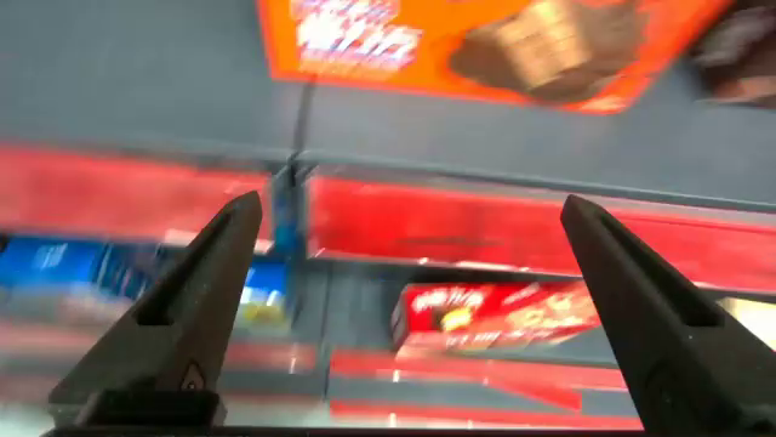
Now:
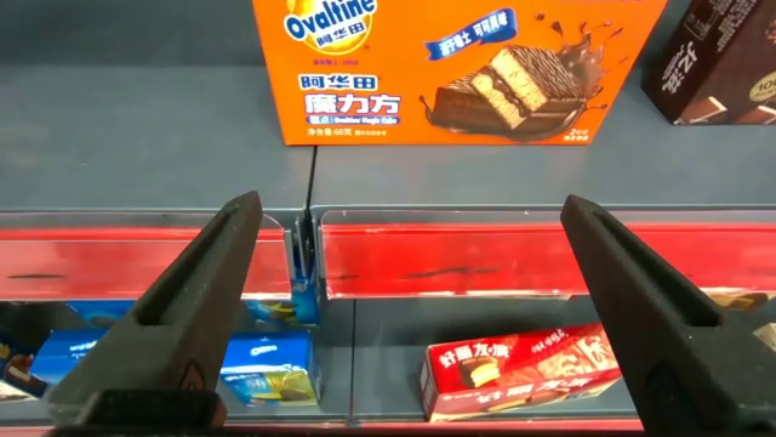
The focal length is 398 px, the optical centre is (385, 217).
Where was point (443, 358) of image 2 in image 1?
[417, 299]
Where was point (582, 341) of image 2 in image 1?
[554, 297]
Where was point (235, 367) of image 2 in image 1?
hidden
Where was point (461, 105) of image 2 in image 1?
[481, 55]
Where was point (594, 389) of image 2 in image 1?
[556, 339]
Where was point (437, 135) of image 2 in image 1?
[448, 84]
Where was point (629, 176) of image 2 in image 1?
[649, 158]
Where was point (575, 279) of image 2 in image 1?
[570, 263]
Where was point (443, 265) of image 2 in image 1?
[436, 233]
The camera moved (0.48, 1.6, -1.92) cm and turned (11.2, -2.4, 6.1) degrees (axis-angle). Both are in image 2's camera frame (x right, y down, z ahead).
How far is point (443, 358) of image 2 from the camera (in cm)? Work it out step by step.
In image 1: (417, 299)
Lens distortion: small
Without the rotation = (417, 299) rotated by (-11.2, 2.4, -6.1) degrees = (450, 380)
Shift in y = 380 - 358 = 22 px
Pixels from centre = 380 - 217 = 163 px
Depth = (focal length · move down - pixels from centre · move ahead) / shift = (398 · 1.6 - 163 · (-1.92)) / 22 = (636.8 - (-312.96)) / 22 = 949.76 / 22 = 43.2 cm
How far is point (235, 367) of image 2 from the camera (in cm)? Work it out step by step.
In image 1: hidden, so can't triangulate
Depth by eye ≈ 41.9 cm
